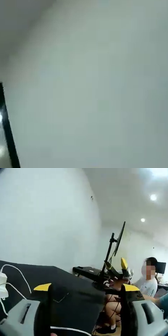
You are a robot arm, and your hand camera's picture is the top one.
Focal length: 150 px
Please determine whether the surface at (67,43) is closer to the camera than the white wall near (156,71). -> No
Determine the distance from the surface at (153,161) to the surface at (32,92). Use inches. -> Approx. 39.4 in
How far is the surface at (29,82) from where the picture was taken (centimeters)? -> Approx. 125.5 cm
